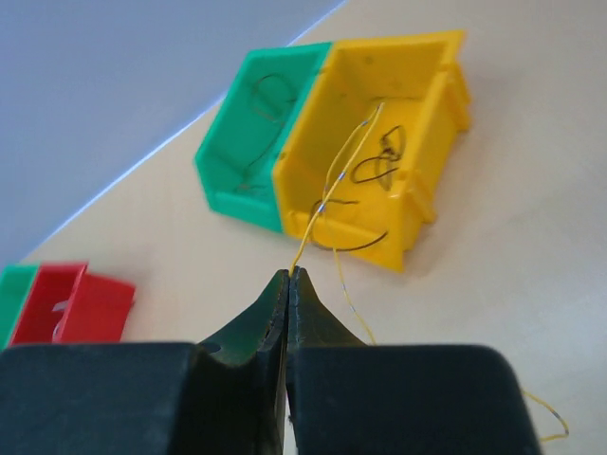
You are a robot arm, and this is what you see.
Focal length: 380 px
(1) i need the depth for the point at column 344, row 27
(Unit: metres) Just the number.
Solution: 0.472
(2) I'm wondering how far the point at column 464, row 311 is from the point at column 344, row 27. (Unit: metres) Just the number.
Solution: 0.381
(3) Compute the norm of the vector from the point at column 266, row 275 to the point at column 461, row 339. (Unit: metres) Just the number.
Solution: 0.195
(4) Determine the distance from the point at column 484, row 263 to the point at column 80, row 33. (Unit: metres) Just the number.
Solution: 0.522
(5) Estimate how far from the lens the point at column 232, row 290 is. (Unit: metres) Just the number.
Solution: 0.400
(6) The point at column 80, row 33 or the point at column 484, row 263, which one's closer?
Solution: point at column 484, row 263
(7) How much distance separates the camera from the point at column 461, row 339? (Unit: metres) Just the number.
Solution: 0.264
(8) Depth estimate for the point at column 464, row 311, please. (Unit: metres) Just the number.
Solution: 0.270
